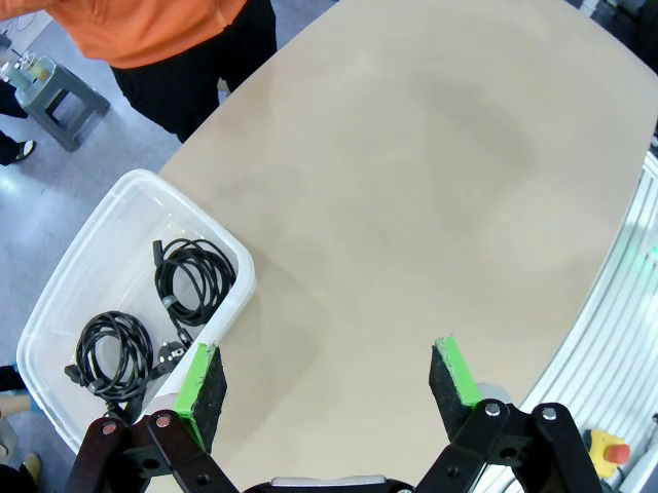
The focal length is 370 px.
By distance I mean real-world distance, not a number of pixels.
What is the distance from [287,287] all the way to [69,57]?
247.6cm

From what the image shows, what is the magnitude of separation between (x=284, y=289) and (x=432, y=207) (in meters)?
0.218

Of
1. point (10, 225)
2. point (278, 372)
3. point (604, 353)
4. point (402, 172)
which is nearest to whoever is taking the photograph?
point (278, 372)

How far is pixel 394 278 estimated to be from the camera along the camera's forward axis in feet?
1.503

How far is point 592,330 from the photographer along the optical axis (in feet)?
1.813

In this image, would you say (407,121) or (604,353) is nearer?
(407,121)

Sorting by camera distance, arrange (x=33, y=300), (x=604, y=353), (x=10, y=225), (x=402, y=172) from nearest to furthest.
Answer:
(x=402, y=172) → (x=604, y=353) → (x=33, y=300) → (x=10, y=225)

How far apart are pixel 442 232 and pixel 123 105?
180.7cm

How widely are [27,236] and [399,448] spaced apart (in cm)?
203.9

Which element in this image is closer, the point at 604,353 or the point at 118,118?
the point at 604,353

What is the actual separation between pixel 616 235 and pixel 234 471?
639 mm

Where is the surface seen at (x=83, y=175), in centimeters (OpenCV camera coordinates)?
(-121.3, -39.0, 154.8)

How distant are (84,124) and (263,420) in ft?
6.306

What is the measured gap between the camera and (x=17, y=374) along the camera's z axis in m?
1.189

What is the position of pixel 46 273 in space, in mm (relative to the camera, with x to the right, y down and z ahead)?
(-1381, 99, 1462)

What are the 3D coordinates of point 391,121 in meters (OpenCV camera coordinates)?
(0.089, -0.187, 0.501)

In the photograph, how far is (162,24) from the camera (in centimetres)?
47.3

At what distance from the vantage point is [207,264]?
44.5 cm

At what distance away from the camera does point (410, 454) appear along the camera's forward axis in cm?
41.2

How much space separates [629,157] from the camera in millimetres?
462

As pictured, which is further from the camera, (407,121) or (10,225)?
(10,225)

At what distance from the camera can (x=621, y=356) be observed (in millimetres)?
536

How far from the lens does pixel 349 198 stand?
0.483m
